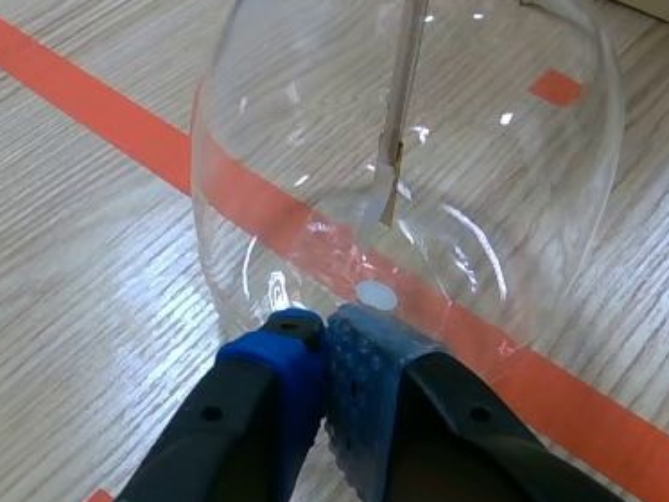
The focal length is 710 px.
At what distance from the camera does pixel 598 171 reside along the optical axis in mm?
235

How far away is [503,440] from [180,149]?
178mm

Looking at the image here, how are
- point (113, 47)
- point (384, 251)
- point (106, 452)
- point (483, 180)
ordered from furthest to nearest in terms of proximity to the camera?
point (113, 47)
point (483, 180)
point (384, 251)
point (106, 452)

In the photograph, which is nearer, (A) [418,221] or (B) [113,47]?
(A) [418,221]

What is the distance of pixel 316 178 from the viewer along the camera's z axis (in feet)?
0.721

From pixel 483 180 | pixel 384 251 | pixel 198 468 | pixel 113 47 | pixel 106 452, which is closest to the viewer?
pixel 198 468

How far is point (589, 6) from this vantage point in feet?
0.939

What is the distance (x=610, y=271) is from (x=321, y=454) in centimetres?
10.0

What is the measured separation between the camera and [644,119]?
0.252 meters

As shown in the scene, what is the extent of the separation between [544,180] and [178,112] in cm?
12.6

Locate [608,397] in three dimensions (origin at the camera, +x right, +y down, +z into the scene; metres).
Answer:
(0.069, 0.037, 0.183)

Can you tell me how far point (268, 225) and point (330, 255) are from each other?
0.023m

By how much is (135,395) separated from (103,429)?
0.48 inches

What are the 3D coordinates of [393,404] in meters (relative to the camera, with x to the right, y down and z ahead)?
(0.009, 0.023, 0.103)

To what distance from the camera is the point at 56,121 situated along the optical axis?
247mm

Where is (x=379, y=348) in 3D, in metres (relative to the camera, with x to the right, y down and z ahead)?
(0.007, 0.015, 0.109)

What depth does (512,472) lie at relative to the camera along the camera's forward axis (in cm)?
7.9

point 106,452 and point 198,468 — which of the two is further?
point 106,452

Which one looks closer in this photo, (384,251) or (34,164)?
(384,251)

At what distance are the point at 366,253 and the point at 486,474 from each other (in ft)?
0.404

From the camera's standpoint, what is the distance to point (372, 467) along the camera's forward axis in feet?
0.366

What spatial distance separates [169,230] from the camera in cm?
21.6

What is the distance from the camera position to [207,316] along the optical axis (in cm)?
19.5
